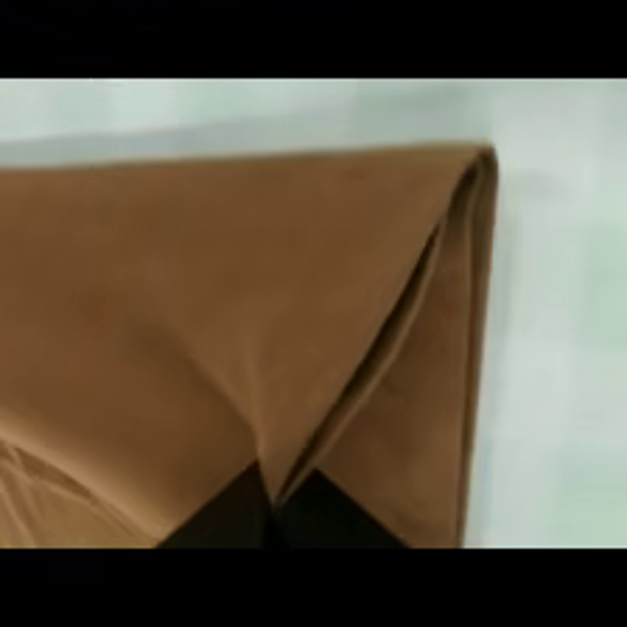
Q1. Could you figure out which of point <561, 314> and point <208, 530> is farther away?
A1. Point <561, 314>, by depth.

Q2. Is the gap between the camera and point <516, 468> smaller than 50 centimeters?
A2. Yes.

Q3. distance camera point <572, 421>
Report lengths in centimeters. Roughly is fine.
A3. The camera is 22 centimeters from point <572, 421>.

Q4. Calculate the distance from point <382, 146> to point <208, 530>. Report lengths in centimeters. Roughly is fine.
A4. My estimate is 15 centimeters.

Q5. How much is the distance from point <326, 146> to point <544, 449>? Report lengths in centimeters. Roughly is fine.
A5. I'd say 14 centimeters.

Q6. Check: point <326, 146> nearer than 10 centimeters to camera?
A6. No.

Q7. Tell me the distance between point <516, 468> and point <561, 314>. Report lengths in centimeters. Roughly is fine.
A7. Straight line: 6 centimeters.

